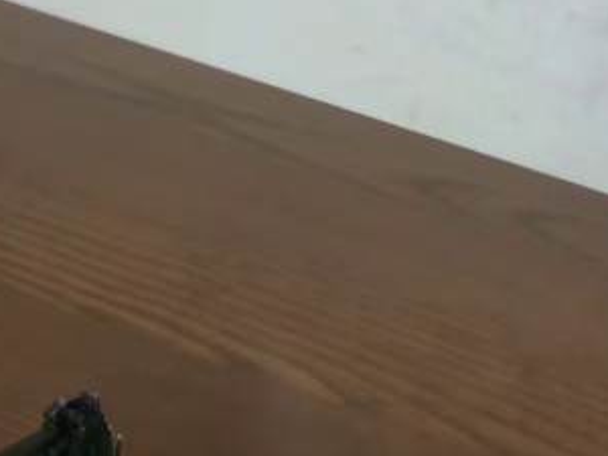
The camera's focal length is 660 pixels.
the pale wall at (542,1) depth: 53 centimetres
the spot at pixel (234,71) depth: 64 centimetres
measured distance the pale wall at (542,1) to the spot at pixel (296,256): 31 centimetres
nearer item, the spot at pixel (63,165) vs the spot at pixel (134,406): The spot at pixel (134,406)
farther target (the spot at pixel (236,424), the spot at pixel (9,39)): The spot at pixel (9,39)
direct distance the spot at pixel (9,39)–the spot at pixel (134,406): 42 centimetres
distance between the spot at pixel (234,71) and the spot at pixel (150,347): 37 centimetres
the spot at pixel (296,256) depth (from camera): 41 centimetres
